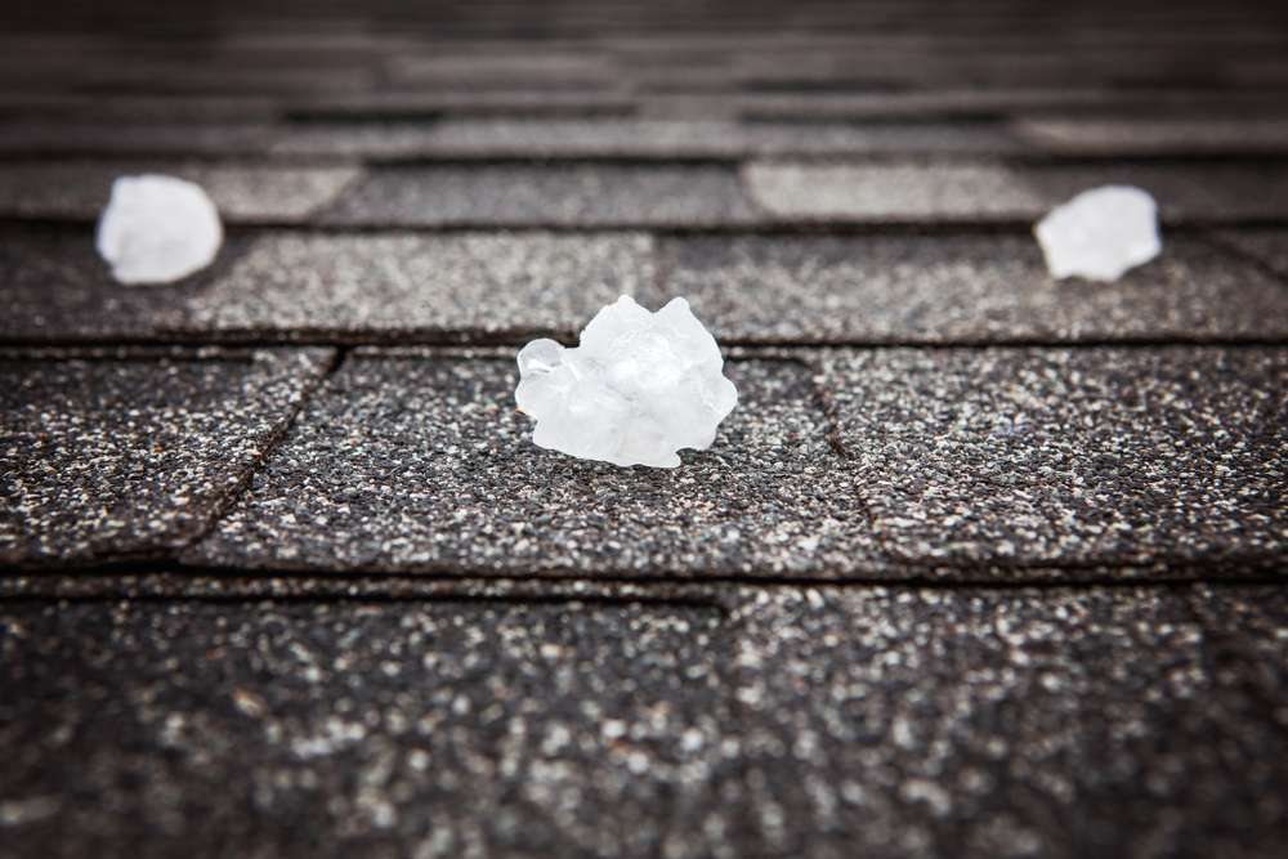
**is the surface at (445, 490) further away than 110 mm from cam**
Yes.

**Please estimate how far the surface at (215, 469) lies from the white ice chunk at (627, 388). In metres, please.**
Roughly 0.093 m.

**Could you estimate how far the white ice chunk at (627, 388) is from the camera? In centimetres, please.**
Roughly 21.6 cm.

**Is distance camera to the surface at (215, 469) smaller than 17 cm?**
No.

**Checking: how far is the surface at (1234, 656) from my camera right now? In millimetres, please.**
Roughly 172 mm.

